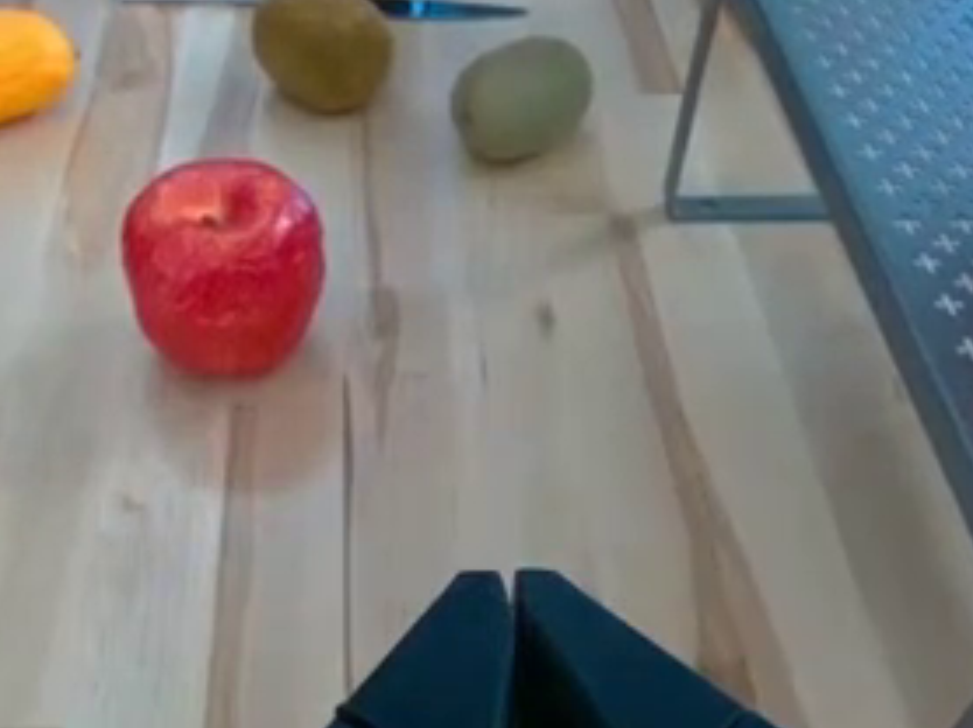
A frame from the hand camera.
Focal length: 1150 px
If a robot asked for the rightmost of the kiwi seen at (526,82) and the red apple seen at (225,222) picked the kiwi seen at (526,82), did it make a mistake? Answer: no
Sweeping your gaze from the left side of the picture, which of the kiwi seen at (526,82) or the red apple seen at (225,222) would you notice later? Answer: the kiwi
